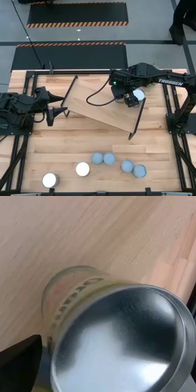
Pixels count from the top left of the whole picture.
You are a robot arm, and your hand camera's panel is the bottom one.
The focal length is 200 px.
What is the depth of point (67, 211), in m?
0.16
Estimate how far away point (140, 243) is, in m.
0.19
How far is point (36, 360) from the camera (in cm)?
9.8
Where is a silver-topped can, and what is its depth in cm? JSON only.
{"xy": [122, 350], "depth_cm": 9.6}
